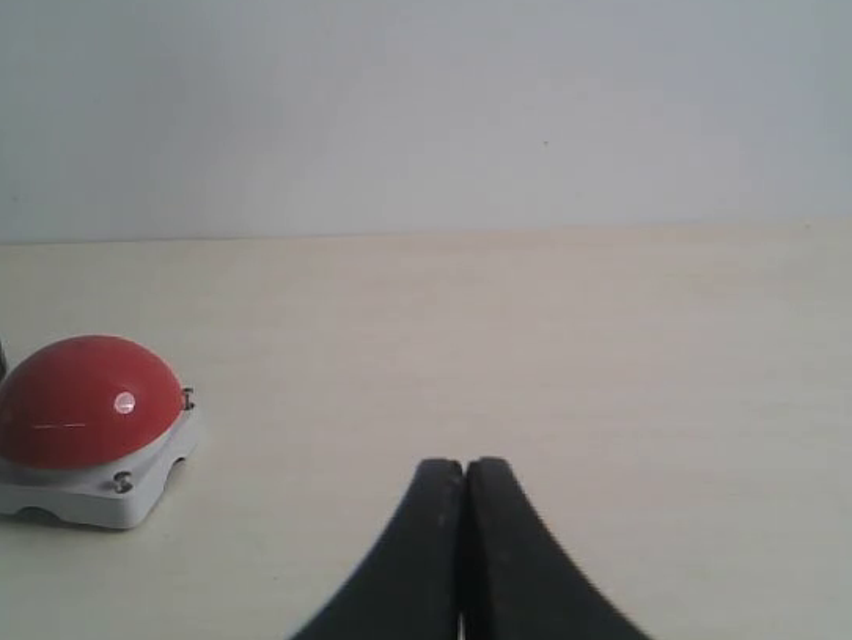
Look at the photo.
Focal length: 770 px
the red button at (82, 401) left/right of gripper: left
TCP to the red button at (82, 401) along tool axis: 9in
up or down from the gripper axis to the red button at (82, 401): down
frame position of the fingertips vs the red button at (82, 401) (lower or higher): lower
